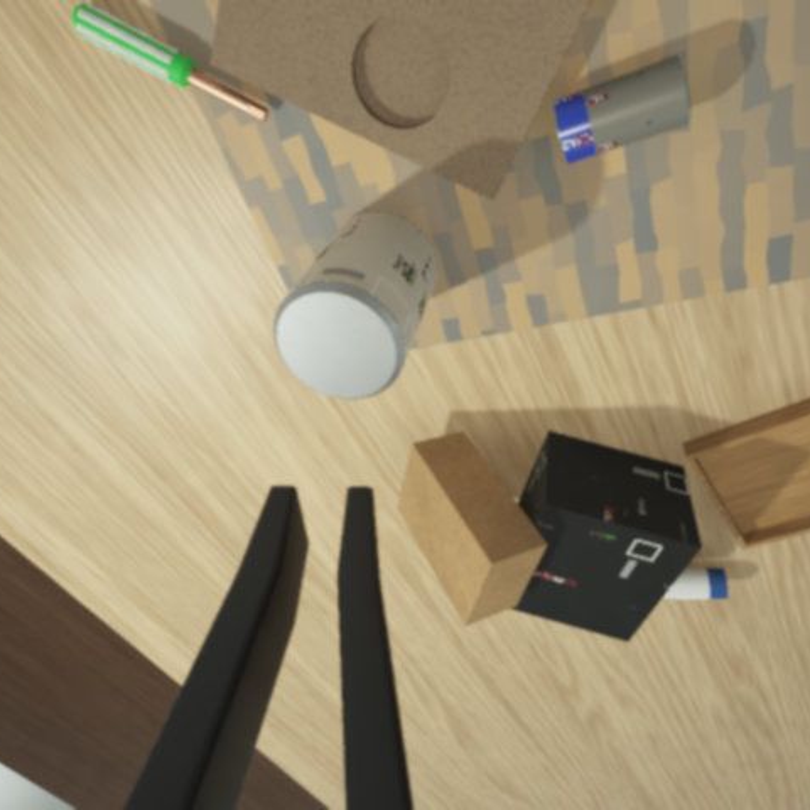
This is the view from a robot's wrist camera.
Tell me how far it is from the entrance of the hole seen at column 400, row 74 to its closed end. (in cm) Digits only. 0.7
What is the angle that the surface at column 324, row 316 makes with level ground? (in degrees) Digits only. 0
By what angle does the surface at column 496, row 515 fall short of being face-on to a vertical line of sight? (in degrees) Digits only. 90
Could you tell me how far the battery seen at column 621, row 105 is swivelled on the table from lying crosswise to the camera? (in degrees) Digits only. 23
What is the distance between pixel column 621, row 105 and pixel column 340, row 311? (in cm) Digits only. 17.2
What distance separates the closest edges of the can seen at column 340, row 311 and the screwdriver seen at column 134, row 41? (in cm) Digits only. 7.4
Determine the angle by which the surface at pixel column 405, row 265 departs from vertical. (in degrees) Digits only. 0
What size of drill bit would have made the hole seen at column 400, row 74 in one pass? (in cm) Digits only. 5.3
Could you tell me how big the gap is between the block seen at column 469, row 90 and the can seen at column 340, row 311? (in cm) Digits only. 4.0
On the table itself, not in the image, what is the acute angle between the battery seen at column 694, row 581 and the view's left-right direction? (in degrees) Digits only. 15
